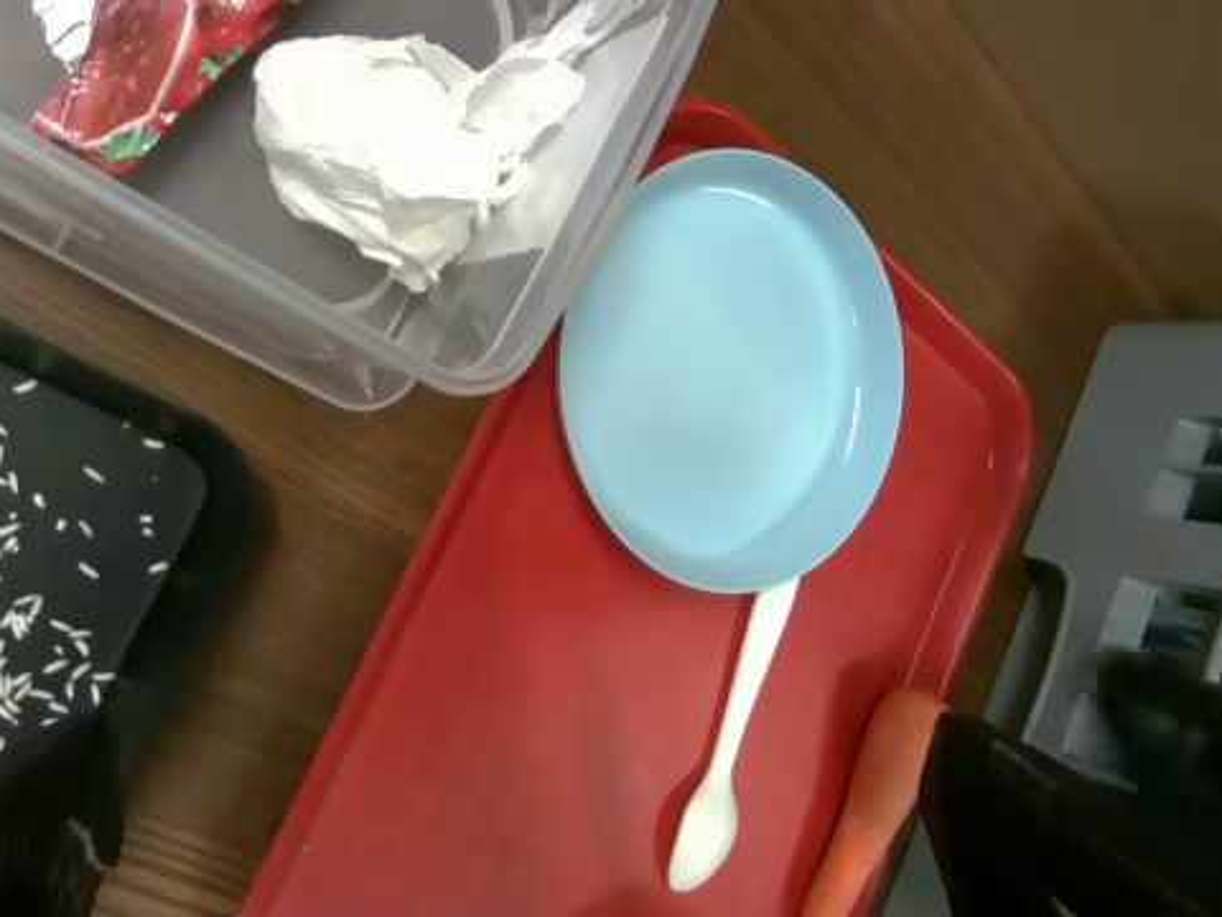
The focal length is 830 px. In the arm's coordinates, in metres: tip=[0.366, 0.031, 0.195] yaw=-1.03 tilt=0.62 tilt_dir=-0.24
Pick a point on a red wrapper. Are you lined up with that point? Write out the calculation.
Red wrapper: at (166, 42)
Spot straight below the gripper: (253, 542)
Error right in the image ≈ -0.028 m
Error up in the image ≈ 0.153 m
Image right, in the arm's axes = (cos(yaw), sin(yaw)) = (cos(-1.03), sin(-1.03)) = (0.515, -0.857)
Image up, in the arm's axes = (-sin(yaw), cos(yaw)) = (0.857, 0.515)
Move = error right × image right + error up × image up = -0.028 × (0.515, -0.857) + 0.153 × (0.857, 0.515) = (0.117, 0.103) m
Target = tip + move = (0.366, 0.031) + (0.117, 0.103) = (0.483, 0.134) m
Length of the move = √(0.117² + 0.103²) = 0.156 m
Lined up (within 0.02 m)? 0.156 ≥ 0.02, so no
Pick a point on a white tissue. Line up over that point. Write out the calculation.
White tissue: at (400, 136)
Spot straight below the gripper: (253, 542)
Error right in the image ≈ 0.034 m
Error up in the image ≈ 0.125 m
Image right, in the arm's axes = (cos(yaw), sin(yaw)) = (cos(-1.03), sin(-1.03)) = (0.515, -0.857)
Image up, in the arm's axes = (-sin(yaw), cos(yaw)) = (0.857, 0.515)
Move = error right × image right + error up × image up = 0.034 × (0.515, -0.857) + 0.125 × (0.857, 0.515) = (0.125, 0.035) m
Target = tip + move = (0.366, 0.031) + (0.125, 0.035) = (0.491, 0.066) m
Length of the move = √(0.125² + 0.035²) = 0.130 m
Lined up before the move (within 0.02 m)? 0.130 ≥ 0.02, so no
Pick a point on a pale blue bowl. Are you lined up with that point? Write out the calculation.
Pale blue bowl: at (734, 370)
Spot straight below the gripper: (253, 542)
Error right in the image ≈ 0.203 m
Error up in the image ≈ 0.066 m
Image right, in the arm's axes = (cos(yaw), sin(yaw)) = (cos(-1.03), sin(-1.03)) = (0.515, -0.857)
Image up, in the arm's axes = (-sin(yaw), cos(yaw)) = (0.857, 0.515)
Move = error right × image right + error up × image up = 0.203 × (0.515, -0.857) + 0.066 × (0.857, 0.515) = (0.161, -0.140) m
Target = tip + move = (0.366, 0.031) + (0.161, -0.140) = (0.527, -0.109) m
Length of the move = √(0.161² + (-0.140)²) = 0.213 m
Lined up (within 0.02 m)? 0.213 ≥ 0.02, so no
